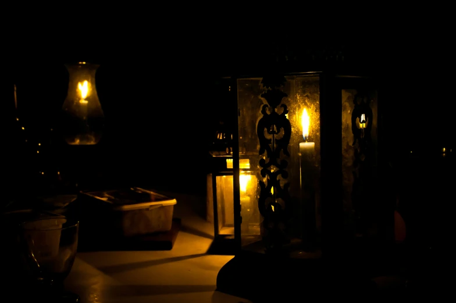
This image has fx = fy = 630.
The distance between the lens and the spot at pixel (245,72) is 1005 millimetres.
The lit candle at pixel (307,184) appears at a camera distance of 1016 millimetres.
The depth of the plastic storage container at pixel (130,210) is 1238 millimetres.
From the viewpoint of this photo, the metal lantern at pixel (305,173) is 1012 millimetres away.
